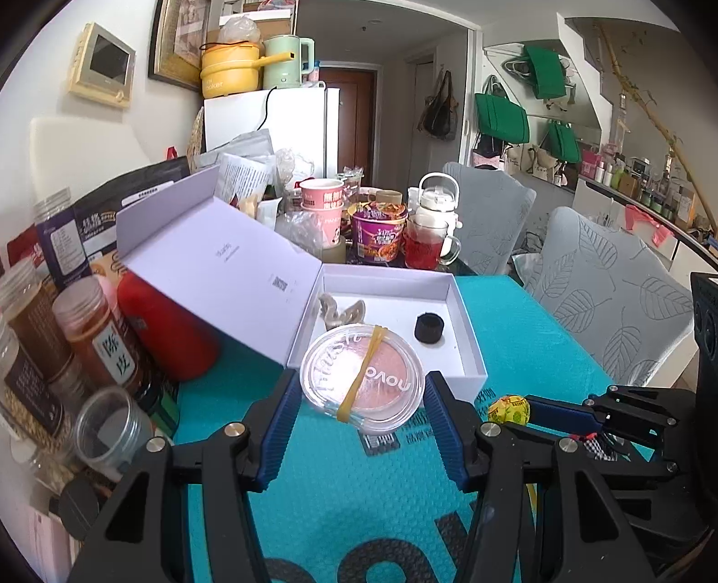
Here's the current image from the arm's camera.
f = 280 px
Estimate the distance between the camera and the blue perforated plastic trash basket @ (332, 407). blue perforated plastic trash basket not found
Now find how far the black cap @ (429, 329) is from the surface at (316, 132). 88.6 centimeters
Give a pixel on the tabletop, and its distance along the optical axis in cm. (534, 358), 36.1 centimeters
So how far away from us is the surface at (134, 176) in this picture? 26.3 centimeters
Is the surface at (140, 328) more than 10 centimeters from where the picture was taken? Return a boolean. true
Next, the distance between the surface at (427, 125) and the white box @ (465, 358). 223.5 centimeters
